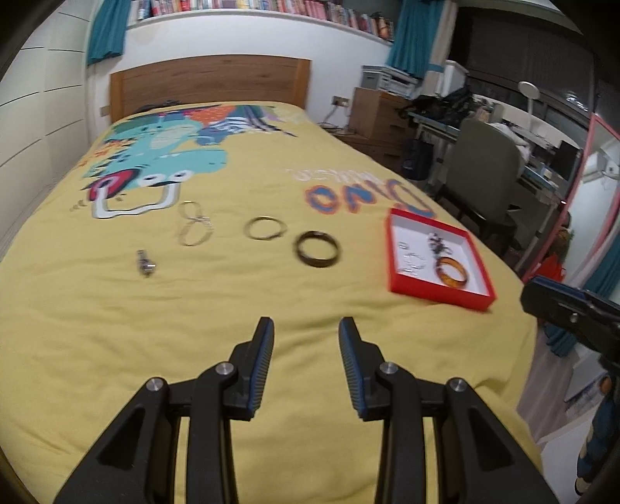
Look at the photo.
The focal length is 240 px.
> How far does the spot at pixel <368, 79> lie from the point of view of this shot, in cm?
Around 153.4cm
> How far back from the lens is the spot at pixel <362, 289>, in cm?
Around 34.0cm
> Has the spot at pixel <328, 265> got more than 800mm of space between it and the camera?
Nope
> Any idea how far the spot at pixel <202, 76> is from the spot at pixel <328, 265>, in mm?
Around 1766mm
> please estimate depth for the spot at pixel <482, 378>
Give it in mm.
Around 208mm
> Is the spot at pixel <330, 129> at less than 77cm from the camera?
Nope
